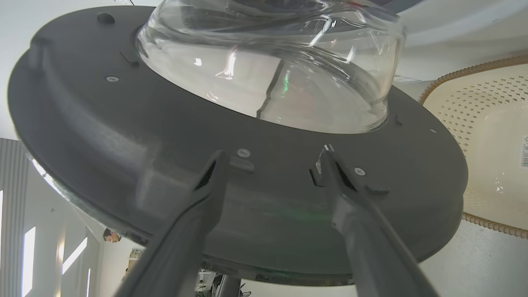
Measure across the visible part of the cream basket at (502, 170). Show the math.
True size ≈ 25.1 cm
Endpoints: (502, 59), (502, 232)
Size in pixels = 232 - 59 = 173 px
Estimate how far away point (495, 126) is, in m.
0.467
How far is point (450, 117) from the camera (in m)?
0.499
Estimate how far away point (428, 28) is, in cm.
36.8
